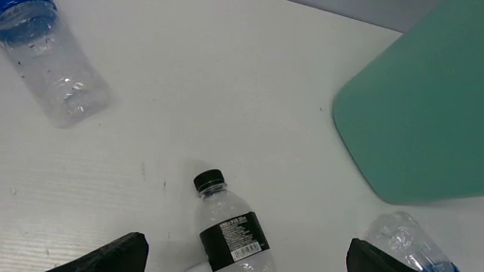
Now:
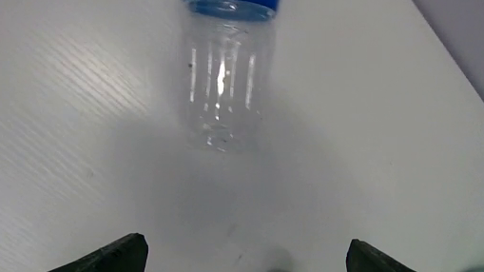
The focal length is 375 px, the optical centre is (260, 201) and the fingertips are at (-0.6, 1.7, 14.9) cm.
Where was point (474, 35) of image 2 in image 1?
out of view
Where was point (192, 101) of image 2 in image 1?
[45, 97]
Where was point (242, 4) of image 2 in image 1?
[22, 6]
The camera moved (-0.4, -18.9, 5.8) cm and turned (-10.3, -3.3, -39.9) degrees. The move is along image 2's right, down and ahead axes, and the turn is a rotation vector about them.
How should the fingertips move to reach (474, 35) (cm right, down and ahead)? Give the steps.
Match in image 1: out of view, so can't triangulate
Depth ~ 29.2 cm
Right of the camera ~ 16.9 cm
Down from the camera ~ -13.1 cm
From the fingertips = (right, down, depth) - fingertips = (16.9, -13.1, 29.2) - (-0.6, 1.7, 14.9) = (17.5, -14.8, 14.3) cm
Between the fingers? no
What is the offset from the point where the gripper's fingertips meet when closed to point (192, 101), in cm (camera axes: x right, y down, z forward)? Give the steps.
Match in image 1: (45, 97)
Lens distortion: small
Without the rotation = (45, 97) rotated by (10.3, 3.3, 39.9) degrees = (199, -91)
Disparity in y = -91 - 101 = -192 px
Pixels from centre = -91 - 201 = -292 px
Depth = (focal length * move down - pixels from centre * move ahead) / disparity = (375 * (-18.9) - (-292) * 5.8) / (-192) = (-7087.5 - (-1693.6)) / (-192) = -5393.9 / (-192) = 28.1 cm
Right of the camera = (x - centre x) * depth / focal length = (192 - 260) * 28.1 / 375 = -5.1 cm
Down from the camera = (y - centre y) * depth / focal length = (101 - 201) * 28.1 / 375 = -7.5 cm
From the fingertips = (right, down, depth) - fingertips = (-5.1, -7.5, 28.1) - (-0.6, 1.7, 14.9) = (-4.5, -9.2, 13.2) cm
Between the fingers? no
